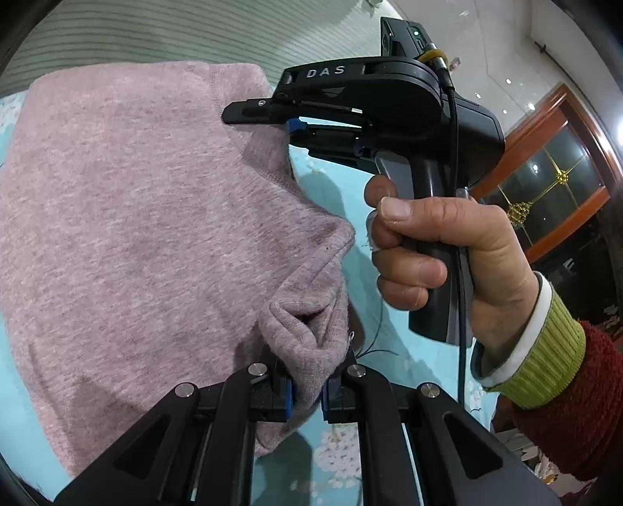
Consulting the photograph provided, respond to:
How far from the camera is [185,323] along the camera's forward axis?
107 mm

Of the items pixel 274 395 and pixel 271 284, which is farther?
pixel 271 284

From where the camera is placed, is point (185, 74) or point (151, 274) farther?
point (185, 74)

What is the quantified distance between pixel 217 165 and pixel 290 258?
0.079m

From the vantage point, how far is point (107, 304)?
0.283ft

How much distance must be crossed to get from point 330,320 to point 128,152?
151 mm

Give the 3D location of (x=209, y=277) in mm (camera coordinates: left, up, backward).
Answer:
(54, -9, -124)

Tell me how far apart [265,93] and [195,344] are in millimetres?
221

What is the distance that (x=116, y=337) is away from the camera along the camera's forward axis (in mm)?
84

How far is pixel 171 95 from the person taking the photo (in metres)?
0.133

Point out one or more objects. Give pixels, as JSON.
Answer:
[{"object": "pink garment", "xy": [129, 218]}]

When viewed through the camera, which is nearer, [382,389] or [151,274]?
[382,389]

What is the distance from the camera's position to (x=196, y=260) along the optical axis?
4.82 inches

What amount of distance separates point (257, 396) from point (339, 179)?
0.266 metres

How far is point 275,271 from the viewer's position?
15.1cm

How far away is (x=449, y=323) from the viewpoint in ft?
0.366

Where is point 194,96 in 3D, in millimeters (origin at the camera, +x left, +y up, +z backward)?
(92, 134, -145)

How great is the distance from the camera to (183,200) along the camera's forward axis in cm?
12.5
